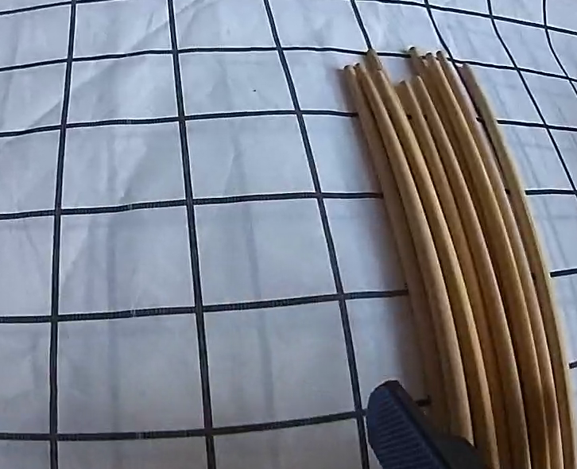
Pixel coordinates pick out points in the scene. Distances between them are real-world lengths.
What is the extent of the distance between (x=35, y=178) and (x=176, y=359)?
86mm

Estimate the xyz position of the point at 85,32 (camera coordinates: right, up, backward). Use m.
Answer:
(-0.090, 0.096, -0.198)

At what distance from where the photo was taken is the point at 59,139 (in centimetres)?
17.1

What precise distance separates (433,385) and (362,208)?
69 mm

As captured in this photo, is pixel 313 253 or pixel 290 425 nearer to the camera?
pixel 290 425

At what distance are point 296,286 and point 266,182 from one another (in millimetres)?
41

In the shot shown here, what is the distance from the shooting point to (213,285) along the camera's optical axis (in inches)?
6.20

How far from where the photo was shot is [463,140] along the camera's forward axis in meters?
0.201

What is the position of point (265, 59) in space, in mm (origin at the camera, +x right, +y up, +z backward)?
(-8, 78, -208)

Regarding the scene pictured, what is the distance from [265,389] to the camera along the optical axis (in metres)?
0.146

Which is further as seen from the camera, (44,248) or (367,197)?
(367,197)

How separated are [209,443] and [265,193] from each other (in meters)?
0.089

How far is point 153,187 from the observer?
6.67 inches

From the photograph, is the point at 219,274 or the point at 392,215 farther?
the point at 392,215

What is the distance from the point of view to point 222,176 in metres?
0.177

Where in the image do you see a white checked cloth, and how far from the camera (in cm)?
[94, 207], 16.2 cm

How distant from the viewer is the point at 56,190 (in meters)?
0.162

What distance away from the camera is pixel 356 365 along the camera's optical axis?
15.5cm
